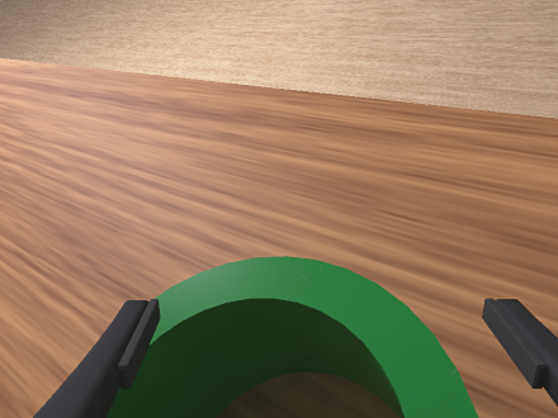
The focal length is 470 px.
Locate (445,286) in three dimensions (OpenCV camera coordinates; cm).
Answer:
(5.6, 2.6, 15.7)

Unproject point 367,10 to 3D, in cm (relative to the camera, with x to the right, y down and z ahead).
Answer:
(32.1, -72.2, 169.1)

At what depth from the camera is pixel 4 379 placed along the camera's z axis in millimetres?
197

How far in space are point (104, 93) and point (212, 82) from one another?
10.0cm

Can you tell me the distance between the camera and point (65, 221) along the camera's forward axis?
258mm

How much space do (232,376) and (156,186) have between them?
0.429ft

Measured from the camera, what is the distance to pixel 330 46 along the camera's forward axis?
5.304 feet

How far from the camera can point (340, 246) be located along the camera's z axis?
7.19 inches

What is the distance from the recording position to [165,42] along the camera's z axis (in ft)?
7.010

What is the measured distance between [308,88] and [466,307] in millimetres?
1408

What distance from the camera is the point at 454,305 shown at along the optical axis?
0.152 meters

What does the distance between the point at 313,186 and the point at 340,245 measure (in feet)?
0.120

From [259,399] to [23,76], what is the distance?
41.3cm

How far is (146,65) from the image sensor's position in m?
2.043

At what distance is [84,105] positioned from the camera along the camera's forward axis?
349 millimetres

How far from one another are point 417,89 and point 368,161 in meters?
1.193

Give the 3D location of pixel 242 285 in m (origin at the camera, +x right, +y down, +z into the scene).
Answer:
(-0.010, 0.020, 0.124)

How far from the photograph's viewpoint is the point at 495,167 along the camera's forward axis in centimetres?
18.2
